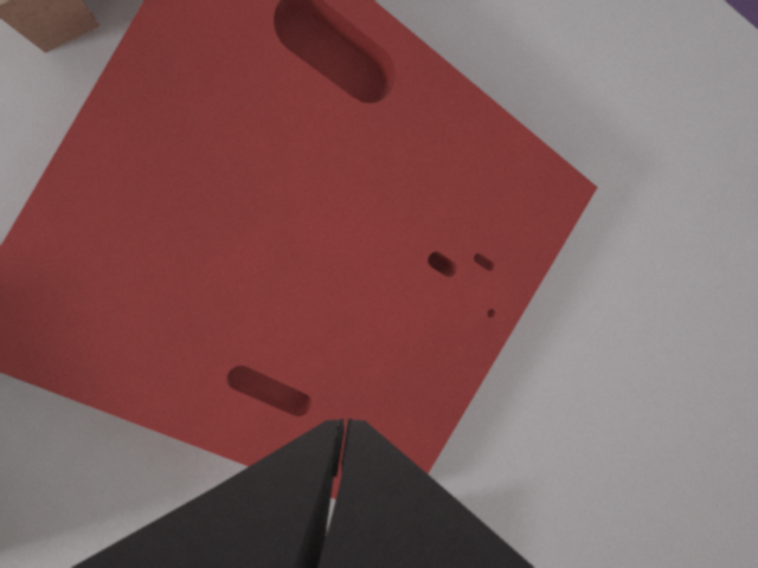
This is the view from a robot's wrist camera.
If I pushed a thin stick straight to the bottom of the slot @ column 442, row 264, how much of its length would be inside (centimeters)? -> 1.5 centimetres
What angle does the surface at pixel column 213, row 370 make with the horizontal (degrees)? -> 0°
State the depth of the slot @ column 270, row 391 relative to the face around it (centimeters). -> 1.0 centimetres
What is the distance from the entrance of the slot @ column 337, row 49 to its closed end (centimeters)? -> 2.0 centimetres
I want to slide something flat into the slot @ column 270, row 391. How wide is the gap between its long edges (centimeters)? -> 1.1 centimetres
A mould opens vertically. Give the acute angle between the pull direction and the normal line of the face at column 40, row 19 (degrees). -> 90°
